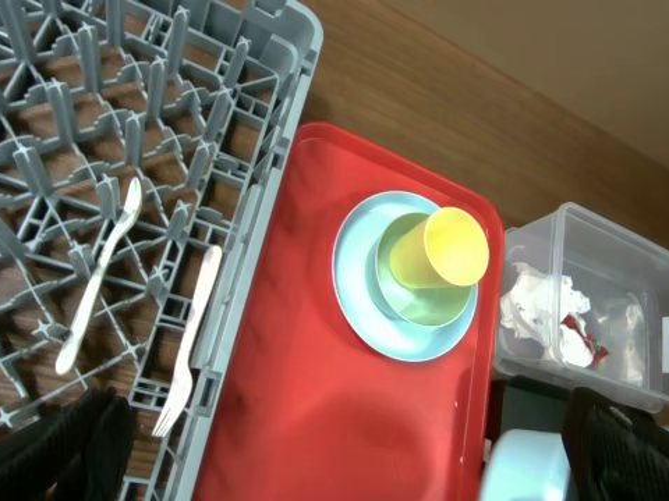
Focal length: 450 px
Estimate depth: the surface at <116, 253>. 14.6 in
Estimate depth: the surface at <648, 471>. 2.6 in
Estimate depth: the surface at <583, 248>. 22.8 in
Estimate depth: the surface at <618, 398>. 22.2 in
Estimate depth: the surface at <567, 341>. 21.0 in
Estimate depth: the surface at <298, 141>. 19.0 in
